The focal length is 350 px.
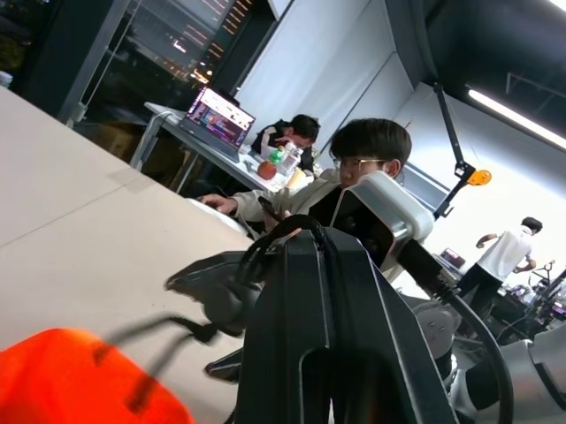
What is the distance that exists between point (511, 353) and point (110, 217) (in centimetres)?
48.1

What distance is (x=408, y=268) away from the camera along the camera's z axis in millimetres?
166

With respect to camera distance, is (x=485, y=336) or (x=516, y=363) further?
(x=516, y=363)

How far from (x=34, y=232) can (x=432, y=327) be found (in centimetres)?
38.3

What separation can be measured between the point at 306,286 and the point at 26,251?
362 mm

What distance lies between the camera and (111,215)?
0.47 metres

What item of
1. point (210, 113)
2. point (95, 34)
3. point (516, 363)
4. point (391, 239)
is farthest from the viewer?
point (210, 113)

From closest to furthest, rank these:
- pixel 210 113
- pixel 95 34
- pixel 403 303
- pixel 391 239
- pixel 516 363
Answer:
pixel 403 303 < pixel 391 239 < pixel 516 363 < pixel 95 34 < pixel 210 113

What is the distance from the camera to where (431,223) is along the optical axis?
161 mm

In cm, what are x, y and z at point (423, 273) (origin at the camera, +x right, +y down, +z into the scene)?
(6.5, 2.8, 16.2)

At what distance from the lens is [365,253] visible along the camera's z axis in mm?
78

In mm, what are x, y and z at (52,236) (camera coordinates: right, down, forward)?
(-246, 23, 368)

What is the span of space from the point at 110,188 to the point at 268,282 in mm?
541

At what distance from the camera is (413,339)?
6.2 cm

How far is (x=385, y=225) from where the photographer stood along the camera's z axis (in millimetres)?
160

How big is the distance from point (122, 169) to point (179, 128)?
0.87 meters

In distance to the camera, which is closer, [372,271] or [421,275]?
[372,271]

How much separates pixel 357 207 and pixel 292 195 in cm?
105.8

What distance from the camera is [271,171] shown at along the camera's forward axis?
1581 millimetres

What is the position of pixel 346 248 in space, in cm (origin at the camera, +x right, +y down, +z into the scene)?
(1.4, 0.8, 7.9)

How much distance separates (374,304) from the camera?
0.07 m

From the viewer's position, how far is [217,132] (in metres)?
1.66

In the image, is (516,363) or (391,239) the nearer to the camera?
(391,239)
